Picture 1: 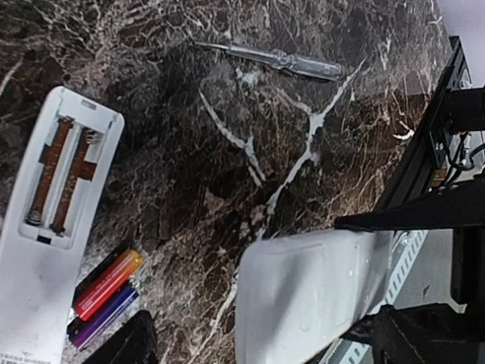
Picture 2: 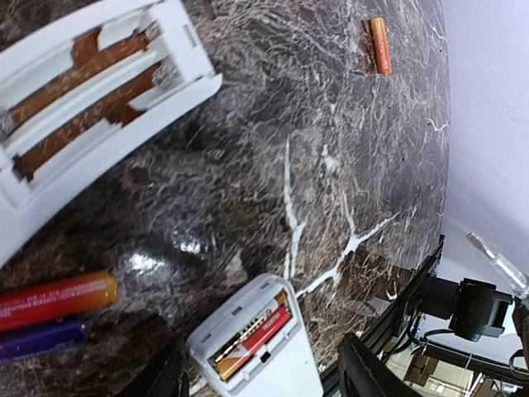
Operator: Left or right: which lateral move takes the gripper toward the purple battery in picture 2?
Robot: left
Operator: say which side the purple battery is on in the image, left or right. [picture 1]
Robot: left
